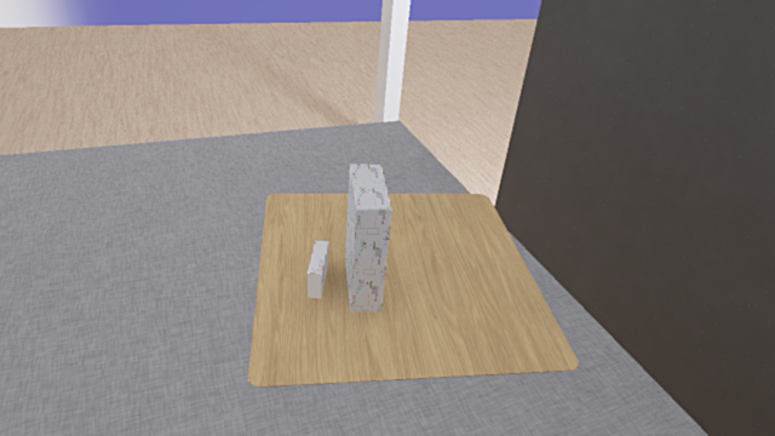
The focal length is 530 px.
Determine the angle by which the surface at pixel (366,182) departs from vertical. 90 deg
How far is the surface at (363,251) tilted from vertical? 0 deg
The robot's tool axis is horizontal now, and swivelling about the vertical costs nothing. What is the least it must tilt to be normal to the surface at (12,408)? 90 deg
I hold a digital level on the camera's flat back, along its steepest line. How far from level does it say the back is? 56 deg
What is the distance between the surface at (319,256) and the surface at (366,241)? 9.2 cm
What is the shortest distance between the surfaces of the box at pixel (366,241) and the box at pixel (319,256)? 2.1 cm
